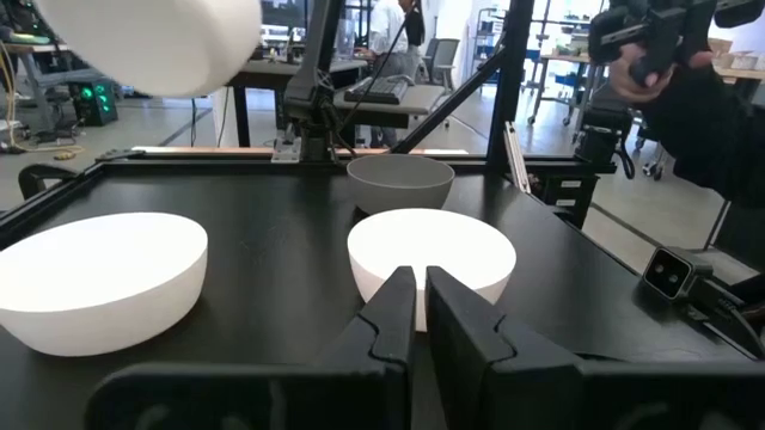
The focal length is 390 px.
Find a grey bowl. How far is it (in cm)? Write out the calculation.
Position in the image: (378, 172)
Edges: (350, 187), (453, 177)
Size in the image = √((453 − 350)² + (187 − 177)²) = 103 px
Actual size ≈ 15.2 cm
Distance from the camera = focal length × actual size / size in the image = 390 × 15.2 / 103 = 57.6 cm
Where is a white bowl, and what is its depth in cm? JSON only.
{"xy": [102, 278], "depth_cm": 36.5}
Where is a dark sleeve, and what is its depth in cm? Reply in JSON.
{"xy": [708, 126], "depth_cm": 46.9}
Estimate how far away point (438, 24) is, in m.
4.483
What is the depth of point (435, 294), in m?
0.088
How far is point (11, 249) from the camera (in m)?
0.314
